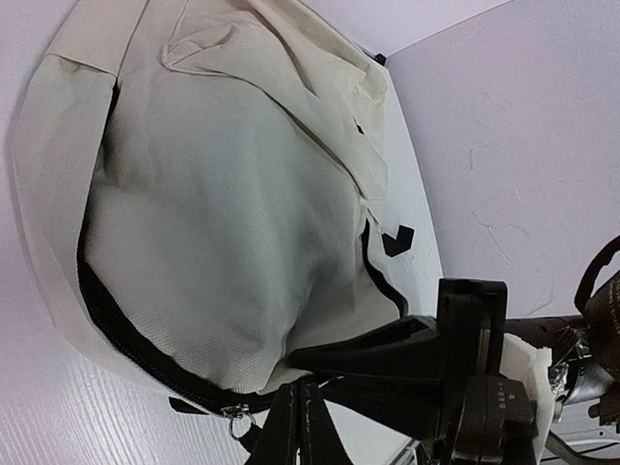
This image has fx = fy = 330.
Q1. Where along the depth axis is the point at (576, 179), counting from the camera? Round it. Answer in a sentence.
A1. In camera coordinates, the point at (576, 179) has a depth of 48 cm.

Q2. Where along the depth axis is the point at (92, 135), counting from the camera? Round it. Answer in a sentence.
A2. In camera coordinates, the point at (92, 135) has a depth of 16 cm.

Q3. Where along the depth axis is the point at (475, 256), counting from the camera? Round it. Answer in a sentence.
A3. In camera coordinates, the point at (475, 256) has a depth of 62 cm.

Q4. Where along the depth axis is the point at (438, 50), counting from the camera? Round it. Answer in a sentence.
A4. In camera coordinates, the point at (438, 50) has a depth of 63 cm.

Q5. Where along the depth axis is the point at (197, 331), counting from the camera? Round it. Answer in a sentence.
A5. In camera coordinates, the point at (197, 331) has a depth of 13 cm.

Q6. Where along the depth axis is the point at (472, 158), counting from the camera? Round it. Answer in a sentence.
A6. In camera coordinates, the point at (472, 158) has a depth of 62 cm.

